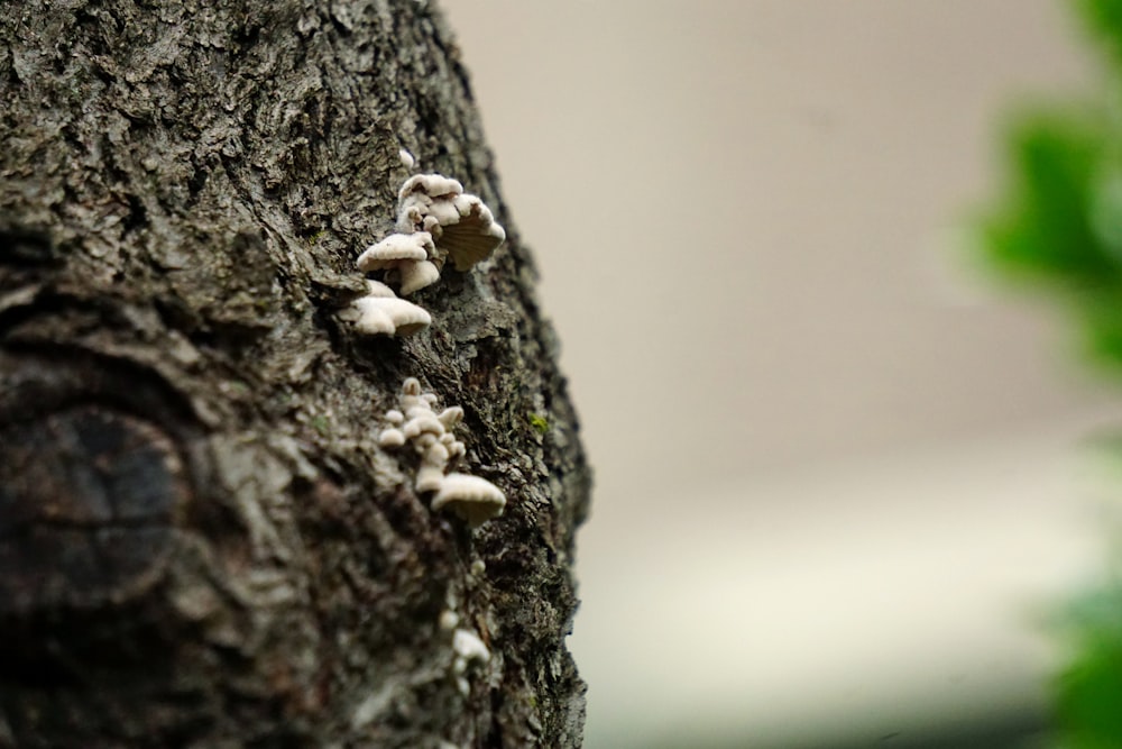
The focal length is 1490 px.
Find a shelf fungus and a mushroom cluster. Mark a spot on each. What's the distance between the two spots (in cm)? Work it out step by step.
Shelf fungus: pixel (439, 455), depth ≈ 29.6 cm
Mushroom cluster: pixel (422, 250), depth ≈ 33.0 cm
Difference across the image ≈ 4.4 cm
Depth difference = 33.0 - 29.6 = 3.4 cm
Total distance = √(difference across the image² + depth difference²) = √(4.4² + 3.4²) = 5.6 cm
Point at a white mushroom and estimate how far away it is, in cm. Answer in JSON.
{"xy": [449, 219], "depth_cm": 33.6}
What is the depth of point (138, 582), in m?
0.260
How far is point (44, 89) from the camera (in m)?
0.332
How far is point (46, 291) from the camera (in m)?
0.281
